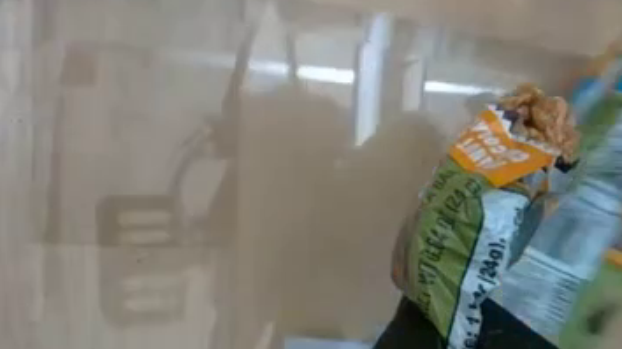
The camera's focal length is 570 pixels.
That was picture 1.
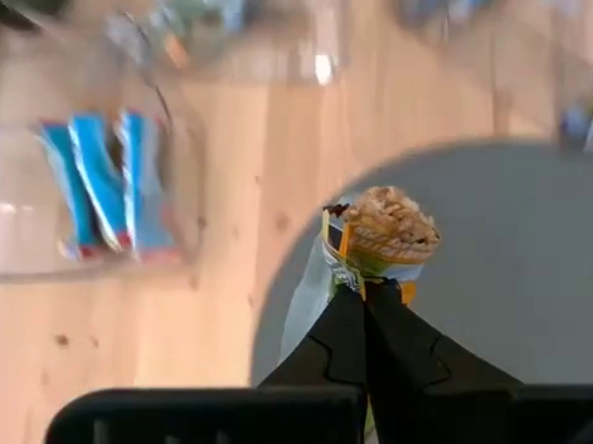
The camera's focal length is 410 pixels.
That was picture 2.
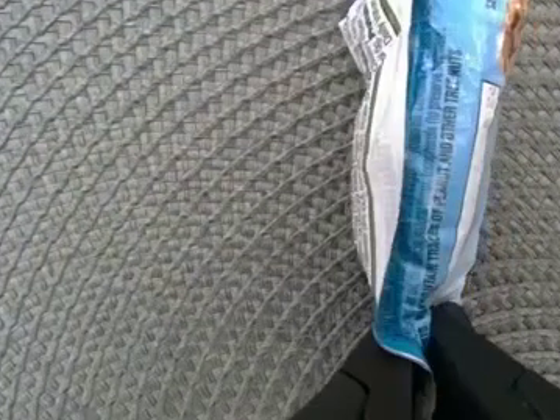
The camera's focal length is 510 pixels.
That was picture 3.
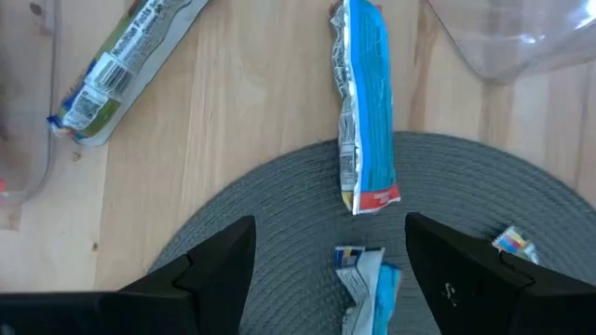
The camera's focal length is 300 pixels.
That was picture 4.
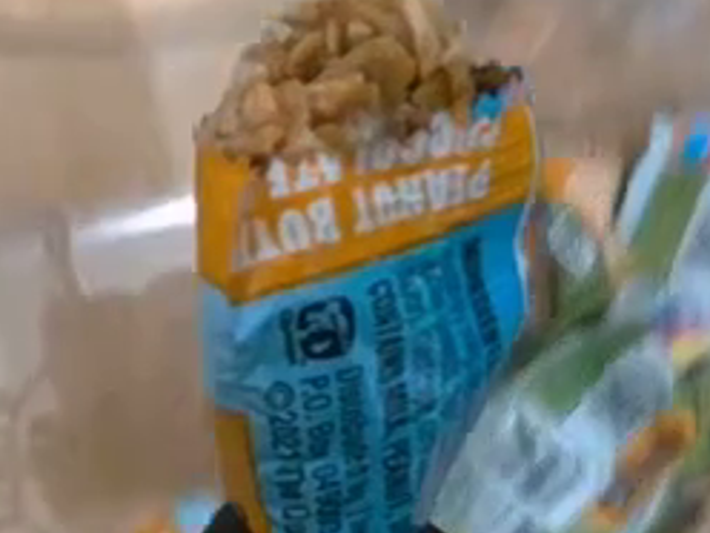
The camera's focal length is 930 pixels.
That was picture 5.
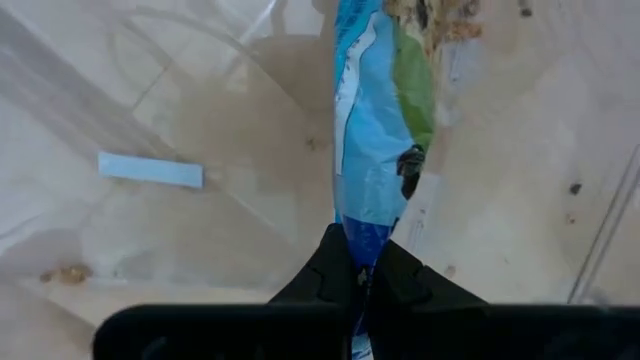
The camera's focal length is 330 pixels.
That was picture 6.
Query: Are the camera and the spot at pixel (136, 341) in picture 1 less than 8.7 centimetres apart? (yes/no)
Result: No
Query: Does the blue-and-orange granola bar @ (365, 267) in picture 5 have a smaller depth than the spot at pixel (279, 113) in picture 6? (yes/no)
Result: Yes
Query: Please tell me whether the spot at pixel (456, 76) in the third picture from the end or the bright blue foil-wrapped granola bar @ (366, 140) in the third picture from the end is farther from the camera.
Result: The spot at pixel (456, 76) in the third picture from the end
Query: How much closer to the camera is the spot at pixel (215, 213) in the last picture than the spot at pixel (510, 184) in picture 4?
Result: 6.7 centimetres
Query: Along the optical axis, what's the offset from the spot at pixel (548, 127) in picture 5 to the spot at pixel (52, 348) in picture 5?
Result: -3.4 centimetres
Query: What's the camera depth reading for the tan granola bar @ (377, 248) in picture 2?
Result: 10.2 centimetres
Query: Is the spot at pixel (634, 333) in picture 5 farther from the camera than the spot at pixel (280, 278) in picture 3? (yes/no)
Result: Yes
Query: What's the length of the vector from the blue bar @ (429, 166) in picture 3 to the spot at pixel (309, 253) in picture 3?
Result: 4.2 centimetres
